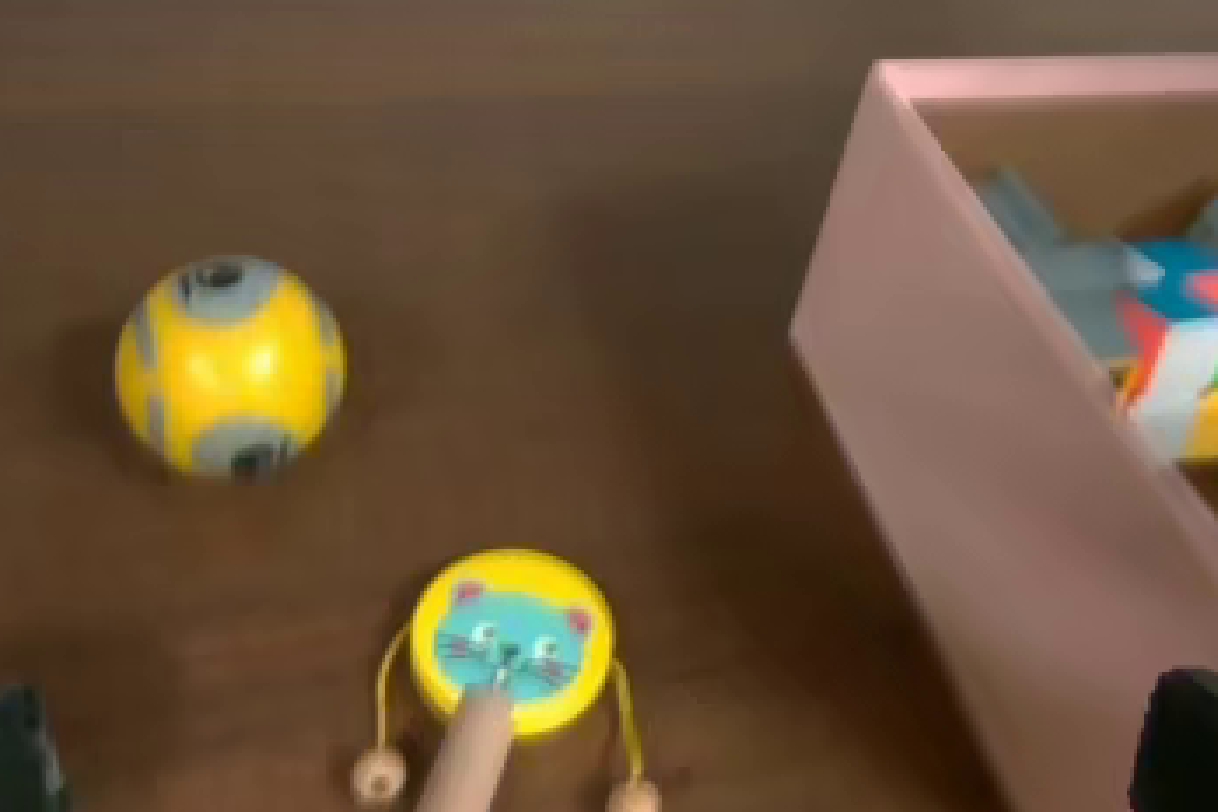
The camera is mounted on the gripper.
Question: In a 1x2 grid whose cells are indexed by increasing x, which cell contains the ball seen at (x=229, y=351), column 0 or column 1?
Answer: column 0

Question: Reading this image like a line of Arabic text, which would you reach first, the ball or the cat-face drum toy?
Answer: the cat-face drum toy

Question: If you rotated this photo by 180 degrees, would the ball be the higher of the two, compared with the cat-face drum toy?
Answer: no

